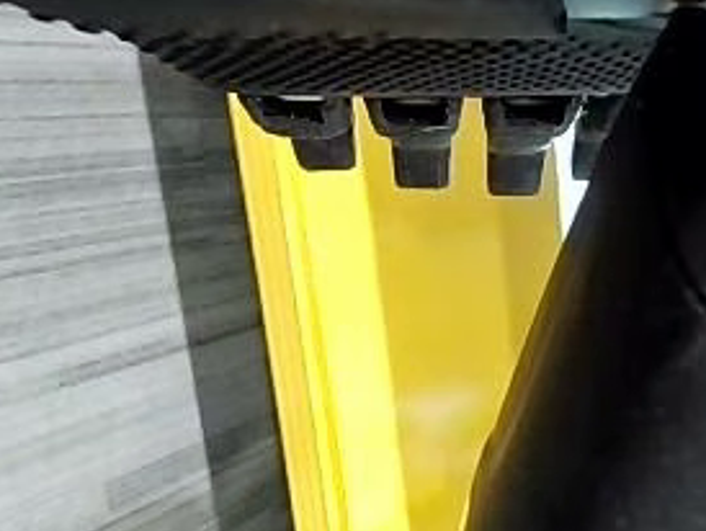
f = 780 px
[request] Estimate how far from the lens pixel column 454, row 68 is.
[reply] approx. 3.7in
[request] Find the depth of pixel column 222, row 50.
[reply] approx. 3.6in
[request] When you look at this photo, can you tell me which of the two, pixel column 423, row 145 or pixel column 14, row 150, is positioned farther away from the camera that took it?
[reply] pixel column 14, row 150
